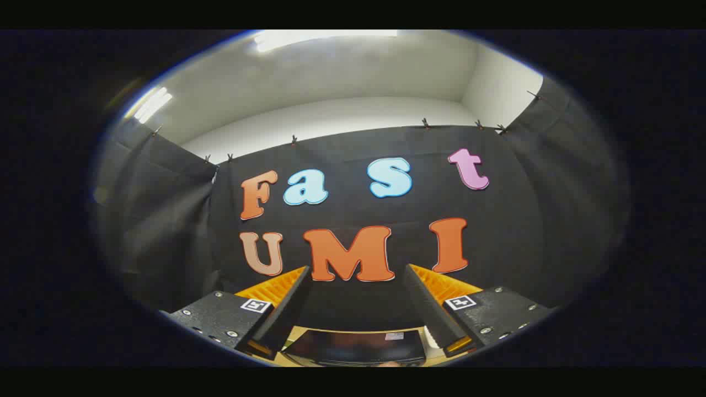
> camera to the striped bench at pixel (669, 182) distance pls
Can't see any striped bench
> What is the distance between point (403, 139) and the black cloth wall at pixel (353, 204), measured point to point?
~450 mm
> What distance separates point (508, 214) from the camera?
~648 mm
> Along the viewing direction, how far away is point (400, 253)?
~705 mm
